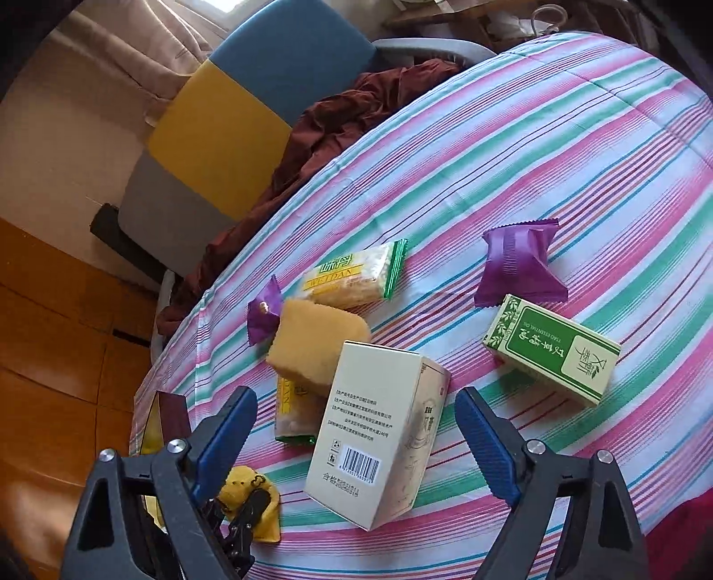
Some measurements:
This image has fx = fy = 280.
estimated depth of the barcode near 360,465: 4.9 in
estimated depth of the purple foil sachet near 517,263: 5.1 in
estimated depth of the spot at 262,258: 14.2 in
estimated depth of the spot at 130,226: 31.3 in
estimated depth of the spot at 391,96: 16.3 in
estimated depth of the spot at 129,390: 36.5 in
